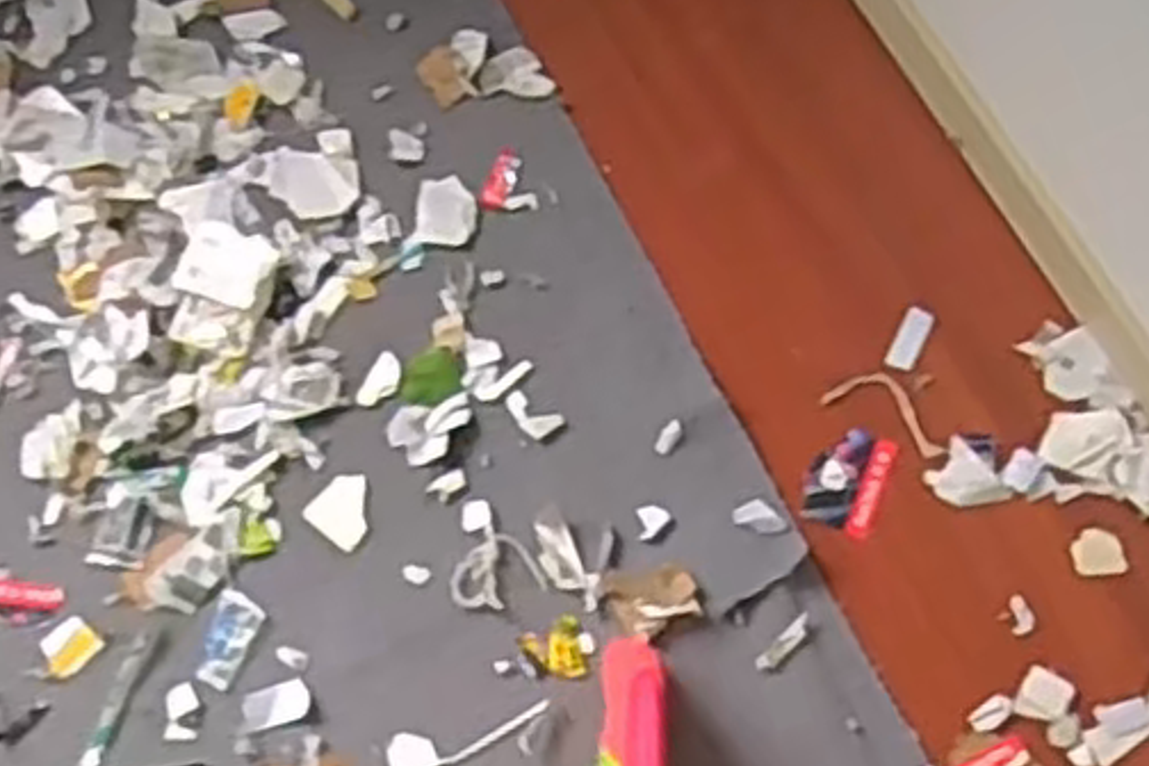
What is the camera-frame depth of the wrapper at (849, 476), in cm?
145.0
